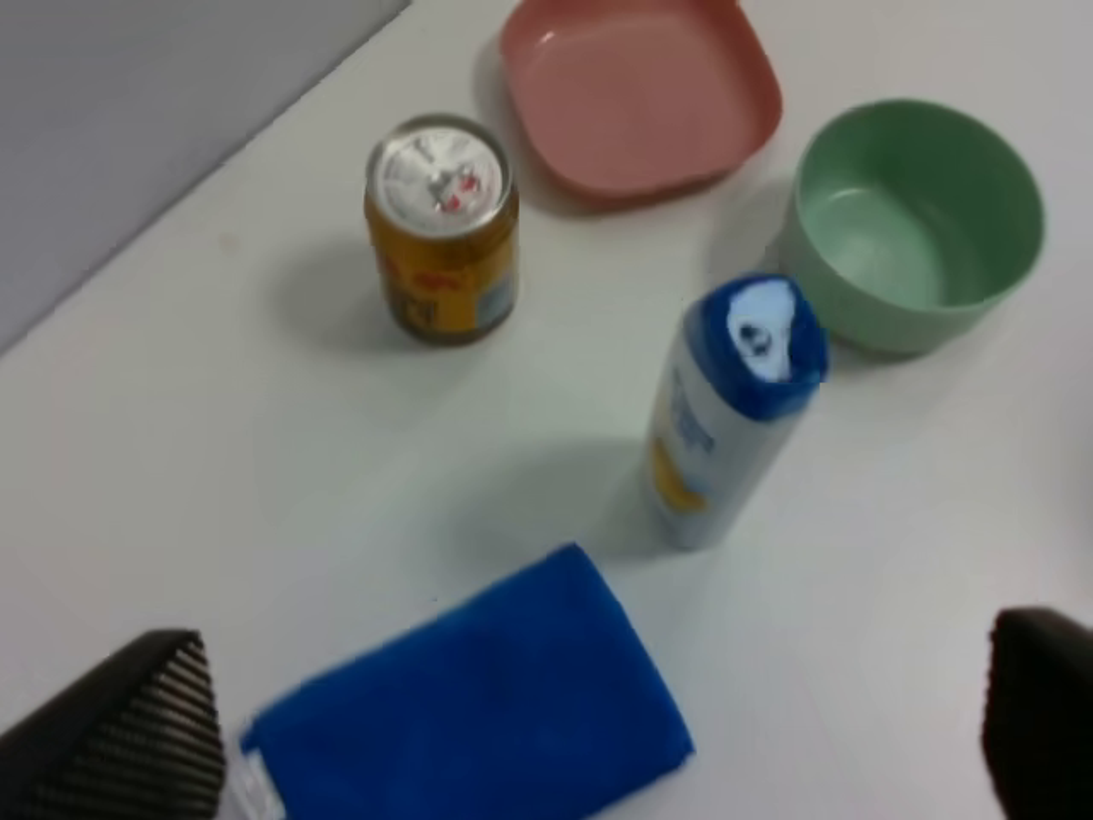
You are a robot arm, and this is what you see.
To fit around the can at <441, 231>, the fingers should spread 6.1 centimetres.
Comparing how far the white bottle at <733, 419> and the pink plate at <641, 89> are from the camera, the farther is the pink plate.
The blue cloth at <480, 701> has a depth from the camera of 38.5 centimetres.
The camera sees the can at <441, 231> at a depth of 40.6 centimetres.
